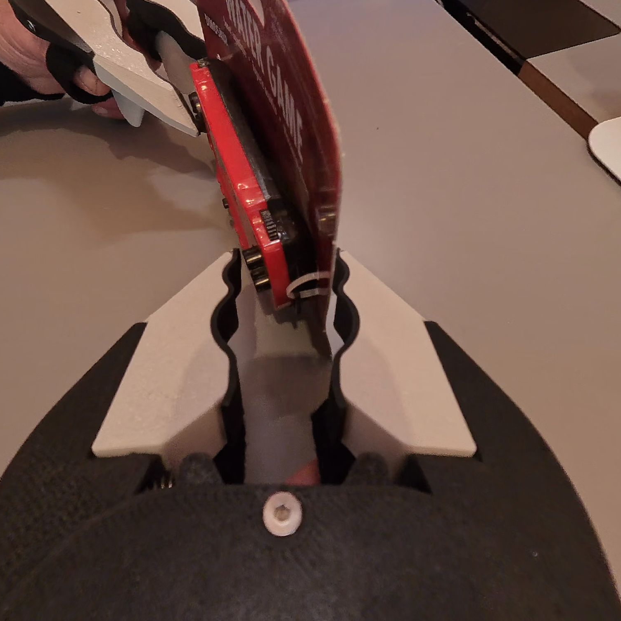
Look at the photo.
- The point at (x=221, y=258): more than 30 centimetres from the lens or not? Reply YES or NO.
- NO
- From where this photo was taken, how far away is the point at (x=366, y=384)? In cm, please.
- About 7.8 centimetres.
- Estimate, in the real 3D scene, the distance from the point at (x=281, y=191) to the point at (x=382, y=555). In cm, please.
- It's about 11.7 centimetres.
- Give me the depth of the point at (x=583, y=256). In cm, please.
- About 21.0 centimetres.
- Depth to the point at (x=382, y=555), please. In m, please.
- That's 0.049 metres.
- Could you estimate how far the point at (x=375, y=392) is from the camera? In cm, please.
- About 7.6 centimetres.
